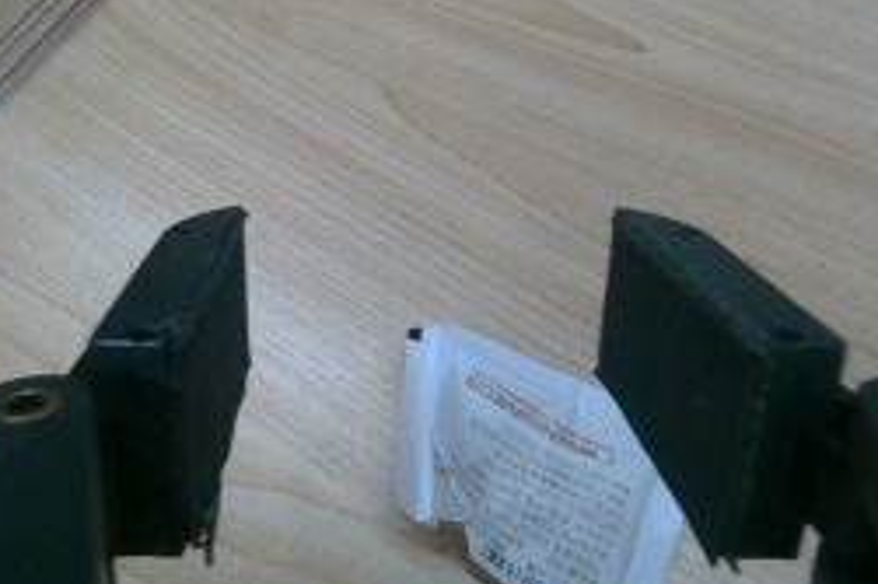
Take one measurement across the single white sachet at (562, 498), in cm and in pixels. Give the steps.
Physical span ~ 6.1 cm
Endpoints: (398, 430), (673, 545)
Apparent span = sqrt((673 - 398)**2 + (545 - 430)**2) = 298 px
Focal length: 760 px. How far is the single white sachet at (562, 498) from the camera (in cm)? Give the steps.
Distance = focal length * physical span / apparent span = 760 * 6.1 / 298 = 15.6 cm
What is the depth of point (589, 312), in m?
0.18
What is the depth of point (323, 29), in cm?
22.8
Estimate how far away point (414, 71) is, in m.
0.22
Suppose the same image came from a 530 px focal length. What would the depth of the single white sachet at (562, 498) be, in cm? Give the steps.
Distance = focal length * physical span / apparent span = 530 * 6.1 / 298 = 10.8 cm
